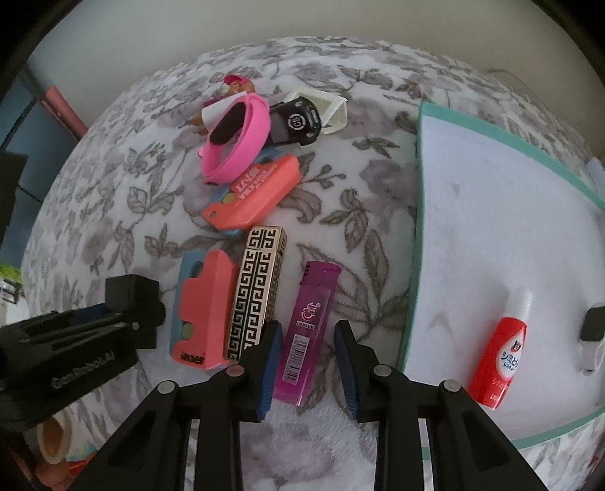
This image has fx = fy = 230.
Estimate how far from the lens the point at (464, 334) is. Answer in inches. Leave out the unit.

4.3

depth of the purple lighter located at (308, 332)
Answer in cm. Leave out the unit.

11.8

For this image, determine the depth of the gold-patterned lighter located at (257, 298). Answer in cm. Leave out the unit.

12.3

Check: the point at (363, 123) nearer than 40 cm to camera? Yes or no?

Yes

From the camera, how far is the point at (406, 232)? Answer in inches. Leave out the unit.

5.4

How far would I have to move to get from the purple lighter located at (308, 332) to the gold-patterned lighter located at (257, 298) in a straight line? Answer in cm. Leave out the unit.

3.3

